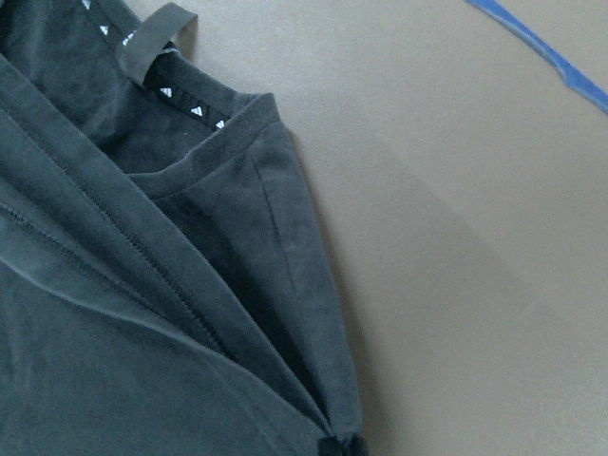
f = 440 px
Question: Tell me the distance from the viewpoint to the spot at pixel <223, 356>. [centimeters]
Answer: 19.2 cm.

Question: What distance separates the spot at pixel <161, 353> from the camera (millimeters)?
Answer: 205 mm.

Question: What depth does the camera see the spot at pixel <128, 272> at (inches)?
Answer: 8.0 in.

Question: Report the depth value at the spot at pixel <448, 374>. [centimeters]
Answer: 20.6 cm.

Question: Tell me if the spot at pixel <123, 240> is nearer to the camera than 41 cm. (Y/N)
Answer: Y.

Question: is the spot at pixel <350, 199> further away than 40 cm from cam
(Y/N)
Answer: N.

